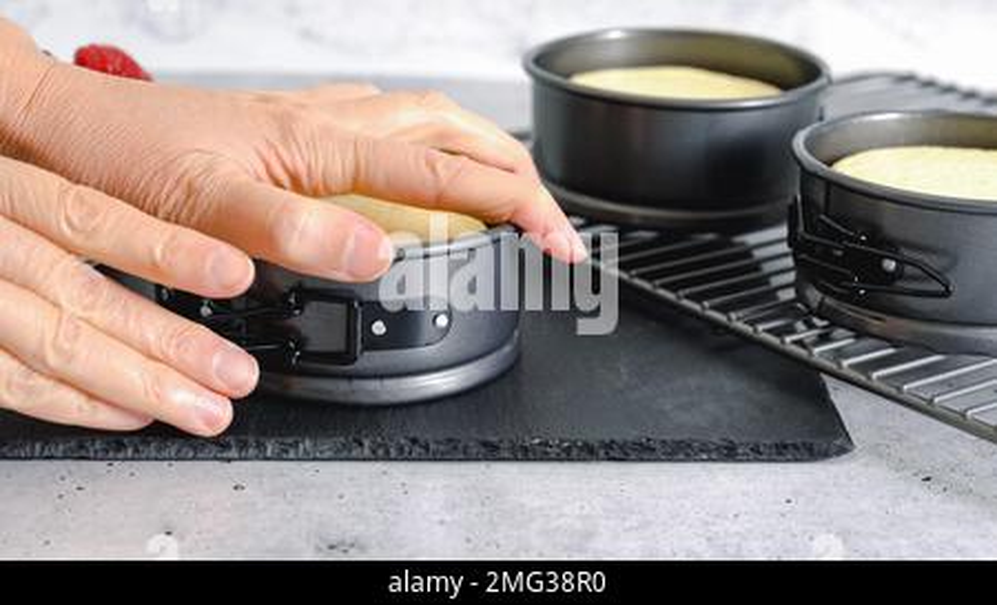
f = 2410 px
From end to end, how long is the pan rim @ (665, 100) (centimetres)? Best guess, 11 centimetres.
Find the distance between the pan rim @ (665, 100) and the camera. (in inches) The depth is 31 inches.
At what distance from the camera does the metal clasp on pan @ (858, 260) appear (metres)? The depth is 0.72 metres.
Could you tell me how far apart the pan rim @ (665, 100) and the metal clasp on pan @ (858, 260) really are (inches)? Roughly 4 inches in a straight line.
